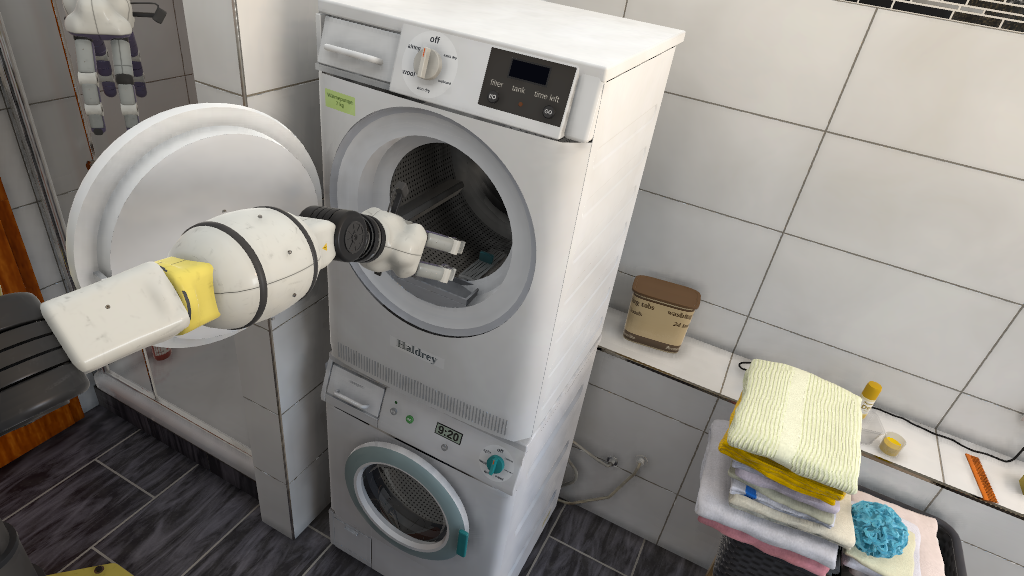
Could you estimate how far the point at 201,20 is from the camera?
118.5 cm

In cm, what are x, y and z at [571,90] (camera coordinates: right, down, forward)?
(9.8, -32.7, 100.0)

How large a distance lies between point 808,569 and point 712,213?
38.24 inches

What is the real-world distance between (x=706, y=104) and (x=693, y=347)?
2.516ft

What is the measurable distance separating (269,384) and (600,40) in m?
1.223

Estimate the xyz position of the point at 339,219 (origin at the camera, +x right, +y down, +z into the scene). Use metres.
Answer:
(-0.262, -0.104, 0.919)

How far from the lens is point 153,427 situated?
88.96 inches

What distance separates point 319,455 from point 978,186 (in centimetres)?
201.1

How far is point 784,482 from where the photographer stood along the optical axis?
4.469ft

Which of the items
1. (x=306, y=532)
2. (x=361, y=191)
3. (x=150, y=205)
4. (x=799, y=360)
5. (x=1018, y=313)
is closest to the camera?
(x=150, y=205)

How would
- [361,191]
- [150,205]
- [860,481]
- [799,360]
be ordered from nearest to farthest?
[150,205], [361,191], [860,481], [799,360]

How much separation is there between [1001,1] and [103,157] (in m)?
1.786

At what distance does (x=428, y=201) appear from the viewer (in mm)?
1570

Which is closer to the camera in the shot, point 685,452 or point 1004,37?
point 1004,37

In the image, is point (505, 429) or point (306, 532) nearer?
point (505, 429)

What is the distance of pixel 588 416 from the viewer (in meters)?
2.062

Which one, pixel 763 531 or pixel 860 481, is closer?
pixel 763 531

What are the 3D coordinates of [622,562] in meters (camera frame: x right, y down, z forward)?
(0.386, 0.959, 2.110)

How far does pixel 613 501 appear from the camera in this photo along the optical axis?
218.8 cm

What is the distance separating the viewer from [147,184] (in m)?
0.945

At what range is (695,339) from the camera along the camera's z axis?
201.7 cm

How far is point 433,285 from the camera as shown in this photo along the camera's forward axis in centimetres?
136.0

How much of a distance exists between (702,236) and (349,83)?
1.158 m
